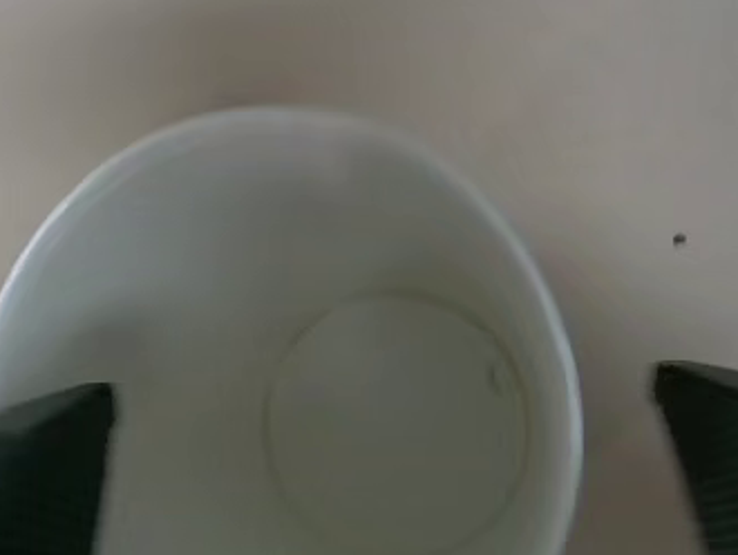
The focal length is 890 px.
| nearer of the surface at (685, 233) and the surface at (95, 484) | The surface at (95, 484). |
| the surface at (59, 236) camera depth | 10 centimeters. |
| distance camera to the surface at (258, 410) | 15 centimeters. |
